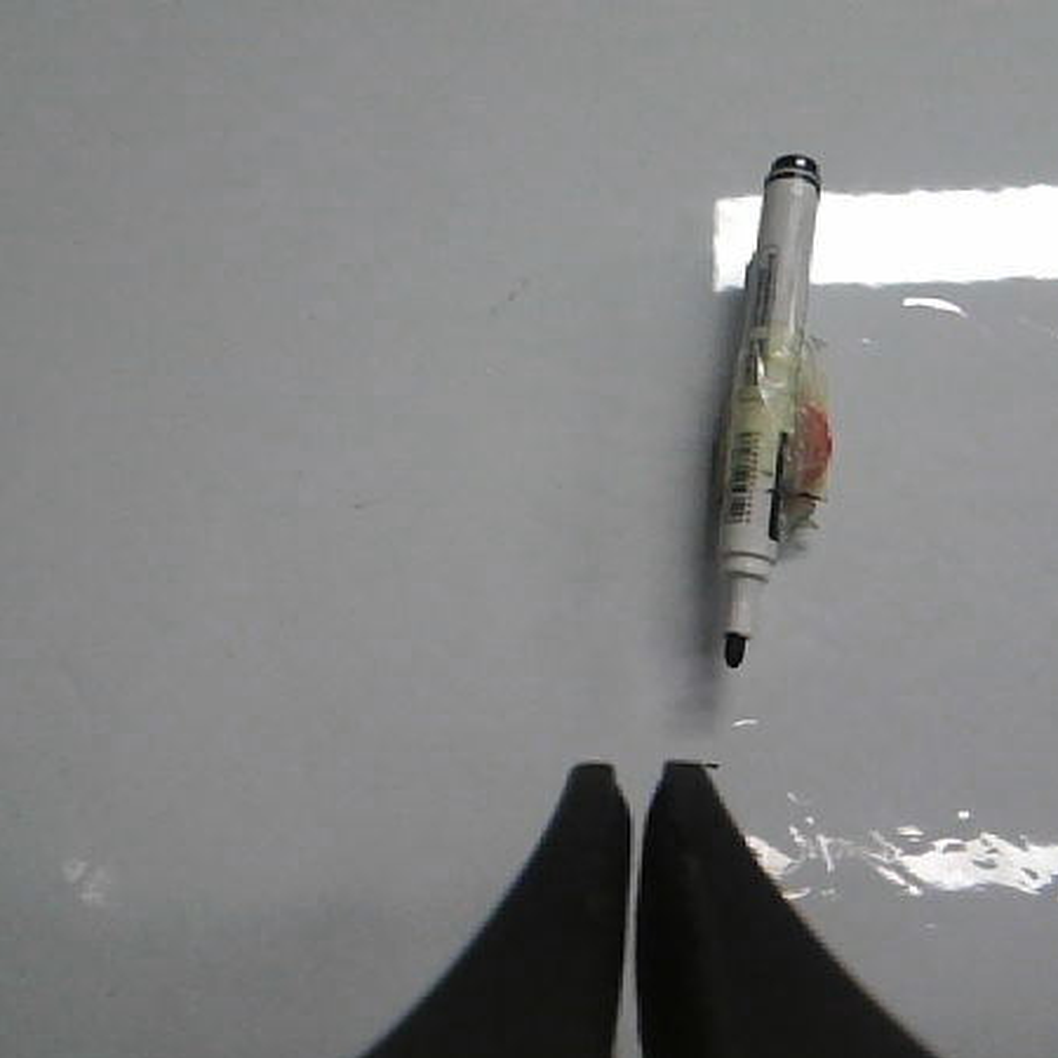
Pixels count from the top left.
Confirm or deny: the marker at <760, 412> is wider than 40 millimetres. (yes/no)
no
